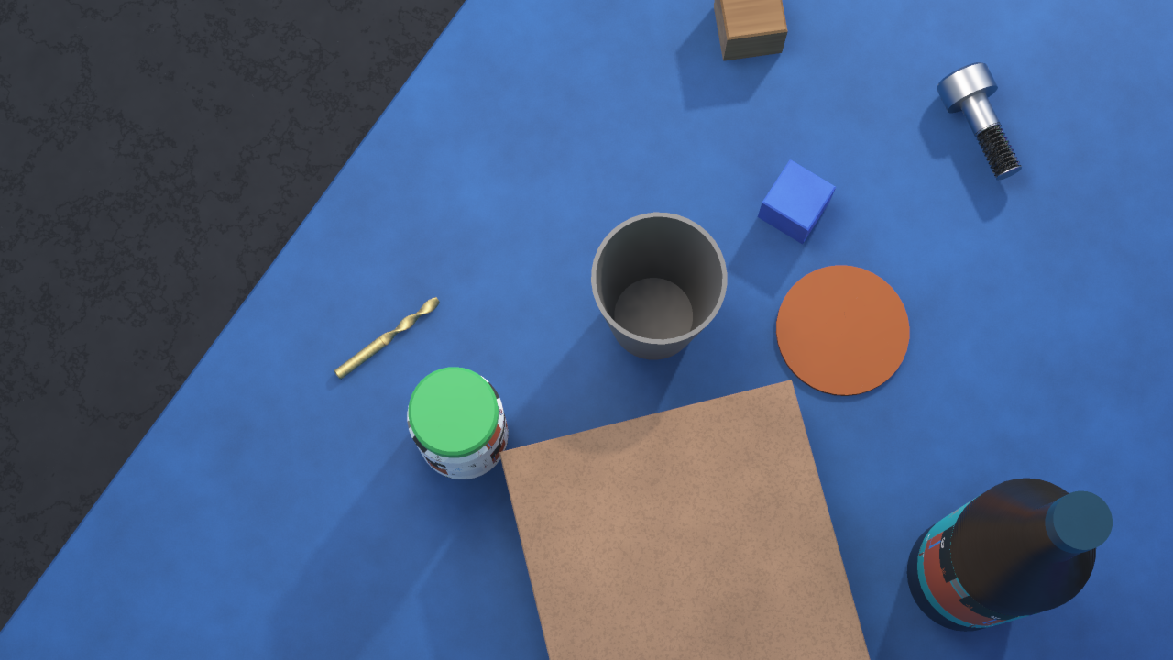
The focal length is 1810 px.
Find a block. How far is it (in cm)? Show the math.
Pixel: (795, 202)
Opposite edges: (778, 230), (813, 173)
Size in the image = sqrt((813 - 778)^2 + (230 - 173)^2) = 67 px
Physical size ≈ 4.5 cm
Distance = focal length * physical size / size in the image = 1810 * 4.5 / 67 = 121.6 cm
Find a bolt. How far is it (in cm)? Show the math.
Pixel: (980, 114)
Opposite edges: (957, 69), (1011, 175)
Size in the image = sqrt((1011 - 957)^2 + (175 - 69)^2) = 119 px
Physical size ≈ 8.2 cm
Distance = focal length * physical size / size in the image = 1810 * 8.2 / 119 = 124.7 cm
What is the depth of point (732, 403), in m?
1.173
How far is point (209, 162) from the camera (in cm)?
223.1
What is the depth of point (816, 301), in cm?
124.9
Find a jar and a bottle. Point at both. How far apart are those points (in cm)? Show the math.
Jar: at (457, 423), depth ≈ 113.6 cm
Bottle: at (1007, 555), depth ≈ 99.4 cm
Difference in the image plane ≈ 31.8 cm
Depth difference = 113.6 - 99.4 = 14.2 cm
Straight-line distance = sqrt(difference in the image plane^2 + depth difference^2) = sqrt(31.8^2 + 14.2^2) = 34.8 cm
